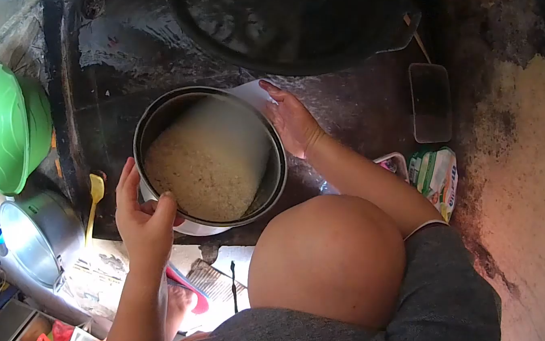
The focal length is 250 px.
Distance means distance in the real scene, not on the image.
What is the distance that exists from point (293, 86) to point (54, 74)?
670mm

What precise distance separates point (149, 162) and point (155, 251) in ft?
0.700

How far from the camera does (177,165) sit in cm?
41.3

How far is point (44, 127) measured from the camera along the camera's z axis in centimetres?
43.3

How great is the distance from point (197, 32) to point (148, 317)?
0.431 m

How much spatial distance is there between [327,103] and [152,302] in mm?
499

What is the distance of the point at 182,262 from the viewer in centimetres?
58.9

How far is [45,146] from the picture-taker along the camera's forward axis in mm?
468

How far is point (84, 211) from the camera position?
59.2cm

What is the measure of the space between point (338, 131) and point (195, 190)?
0.340 metres

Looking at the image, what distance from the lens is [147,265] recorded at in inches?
9.14

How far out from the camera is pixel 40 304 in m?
0.834

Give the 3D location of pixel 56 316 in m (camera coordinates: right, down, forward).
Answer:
(-1.214, 0.840, 0.836)

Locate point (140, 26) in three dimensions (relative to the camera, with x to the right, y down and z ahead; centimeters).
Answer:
(-30.8, -38.4, 49.3)

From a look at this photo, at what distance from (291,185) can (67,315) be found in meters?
1.358

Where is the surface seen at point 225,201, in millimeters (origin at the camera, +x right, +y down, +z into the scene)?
(-84, 55, 434)

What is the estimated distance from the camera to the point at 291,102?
13.91 inches

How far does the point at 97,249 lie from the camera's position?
0.598m
